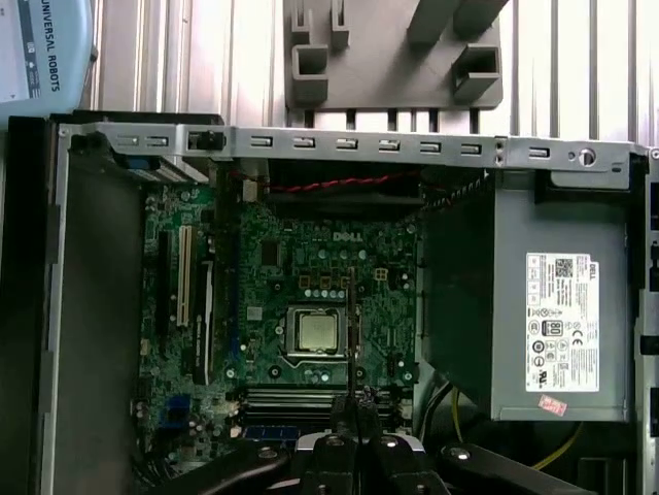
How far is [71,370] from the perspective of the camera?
0.836 ft

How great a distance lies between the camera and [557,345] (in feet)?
0.75

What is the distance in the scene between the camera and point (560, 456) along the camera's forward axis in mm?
304

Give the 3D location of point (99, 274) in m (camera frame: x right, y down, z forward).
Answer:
(-0.161, 0.015, 0.286)

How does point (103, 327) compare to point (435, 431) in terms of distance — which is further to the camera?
point (435, 431)

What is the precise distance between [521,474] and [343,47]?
0.38 m

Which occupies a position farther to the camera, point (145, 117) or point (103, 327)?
point (103, 327)

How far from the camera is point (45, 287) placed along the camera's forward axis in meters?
0.21

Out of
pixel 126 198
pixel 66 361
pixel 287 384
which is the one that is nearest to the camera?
pixel 66 361

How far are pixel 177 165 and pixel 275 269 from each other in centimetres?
12.3

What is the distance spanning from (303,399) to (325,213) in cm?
17.2

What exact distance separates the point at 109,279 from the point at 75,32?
8.31 inches

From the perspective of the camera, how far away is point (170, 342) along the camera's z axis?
357 mm

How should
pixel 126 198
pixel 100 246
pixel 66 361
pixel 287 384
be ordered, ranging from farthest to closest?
1. pixel 287 384
2. pixel 126 198
3. pixel 100 246
4. pixel 66 361

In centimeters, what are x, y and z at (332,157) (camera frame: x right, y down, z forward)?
(0.2, -4.9, 21.1)

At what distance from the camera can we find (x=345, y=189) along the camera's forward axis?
223 millimetres

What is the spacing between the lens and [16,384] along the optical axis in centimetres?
20.1

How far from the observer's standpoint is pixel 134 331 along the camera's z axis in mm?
349

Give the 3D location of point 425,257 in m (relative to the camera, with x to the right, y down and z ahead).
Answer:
(0.089, 0.004, 0.373)

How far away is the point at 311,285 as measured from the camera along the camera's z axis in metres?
0.36

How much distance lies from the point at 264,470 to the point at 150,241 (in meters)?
0.30

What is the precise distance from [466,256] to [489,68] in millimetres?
192
